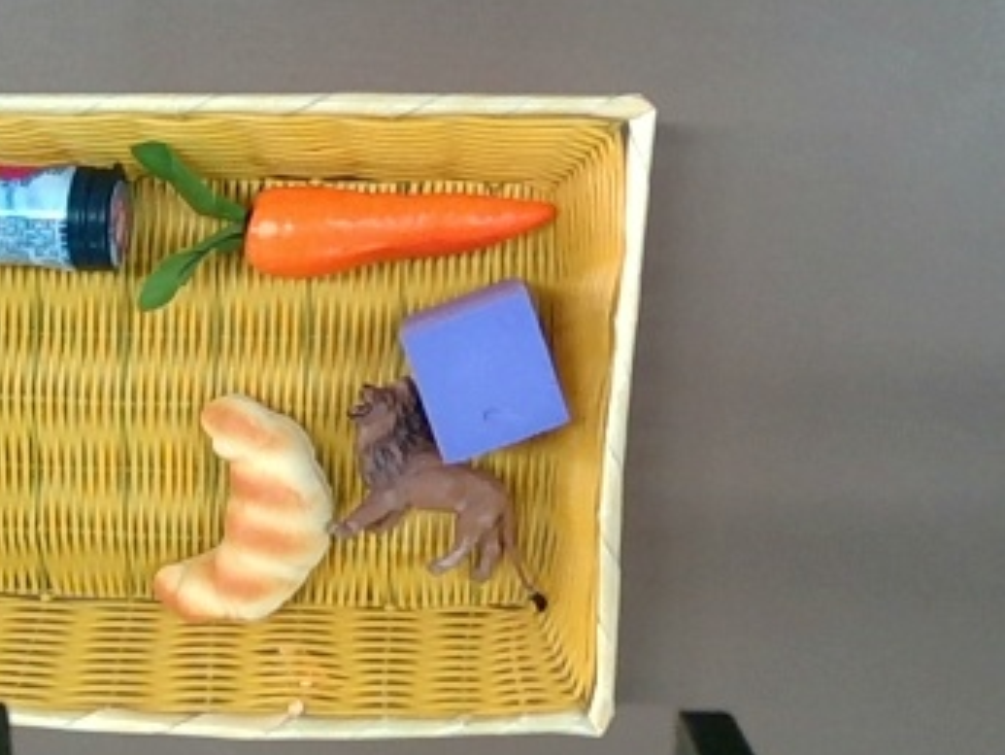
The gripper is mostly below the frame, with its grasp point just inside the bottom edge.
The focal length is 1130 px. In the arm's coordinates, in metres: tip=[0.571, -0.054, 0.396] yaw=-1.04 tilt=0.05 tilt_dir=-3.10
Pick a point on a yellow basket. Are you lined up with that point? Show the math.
Yellow basket: pixel (193, 706)
Spot straight below the gripper: (414, 339)
Offset right in the image ≈ -0.108 m
Offset up in the image ≈ -0.174 m
Image right, in the arm's axes = (cos(yaw), sin(yaw)) = (cos(-1.04), sin(-1.04)) = (0.506, -0.862)
Image up, in the arm's axes = (-sin(yaw), cos(yaw)) = (0.862, 0.506)
Move = offset right × image right + offset up × image up = -0.108 × (0.506, -0.862) + (-0.174) × (0.862, 0.506) = (-0.205, 0.005) m
New position = tip + move = (0.571, -0.054) + (-0.205, 0.005) = (0.366, -0.049) m
Distance to move = √((-0.205)² + 0.005²) = 0.205 m
Lined up (within 0.02 m)? 0.205 ≥ 0.02, so no
